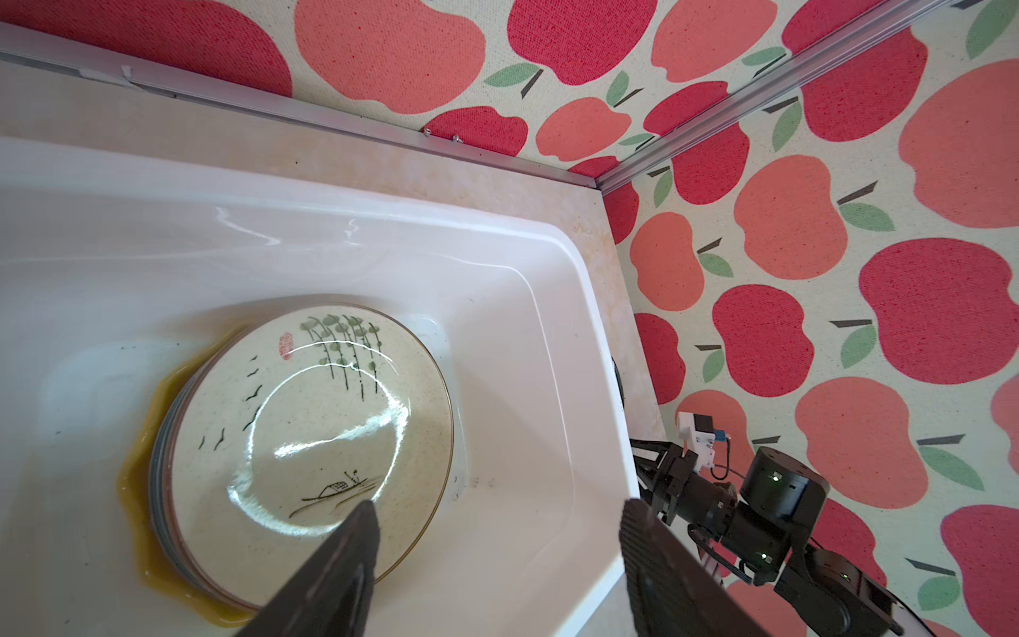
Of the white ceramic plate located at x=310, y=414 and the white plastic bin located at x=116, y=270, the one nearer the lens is the white plastic bin.
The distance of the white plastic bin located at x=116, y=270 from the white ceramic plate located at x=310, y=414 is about 130 millimetres.
